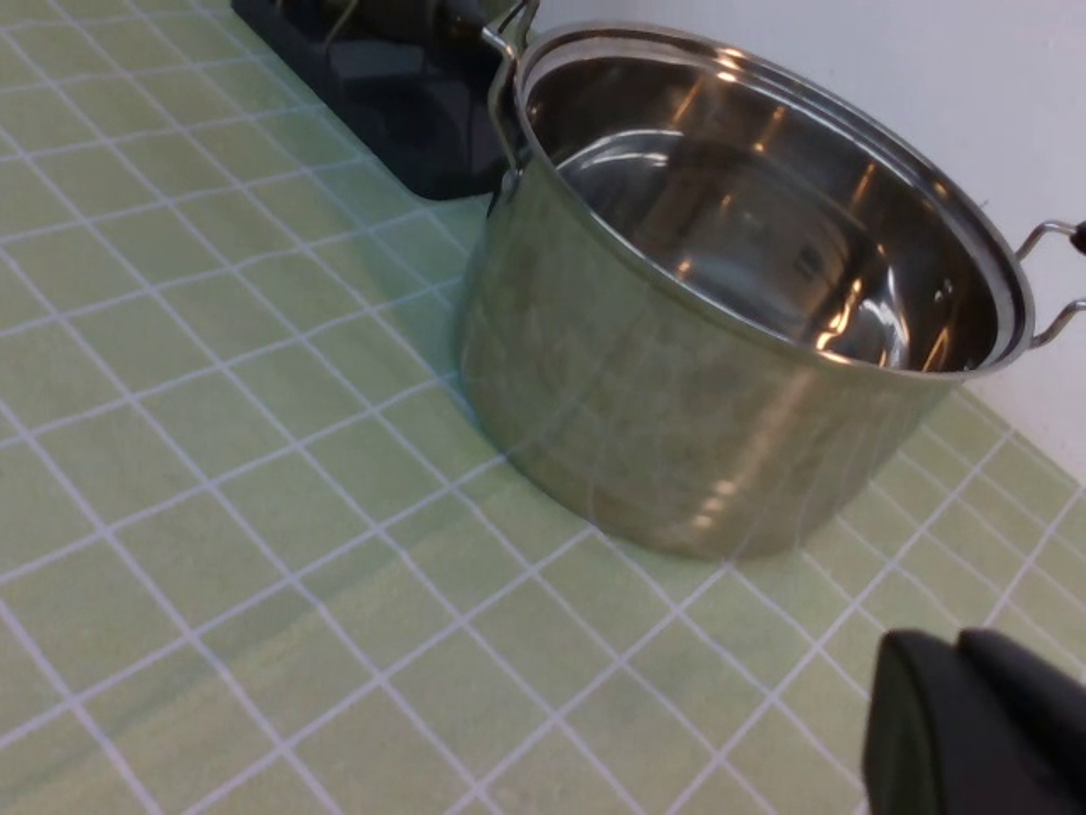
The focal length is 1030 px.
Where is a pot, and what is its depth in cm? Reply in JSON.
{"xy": [715, 325], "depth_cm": 34.6}
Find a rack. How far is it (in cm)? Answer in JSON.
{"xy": [399, 92], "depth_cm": 58.0}
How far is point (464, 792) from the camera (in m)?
0.330
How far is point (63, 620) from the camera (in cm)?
31.8
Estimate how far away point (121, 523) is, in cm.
34.6
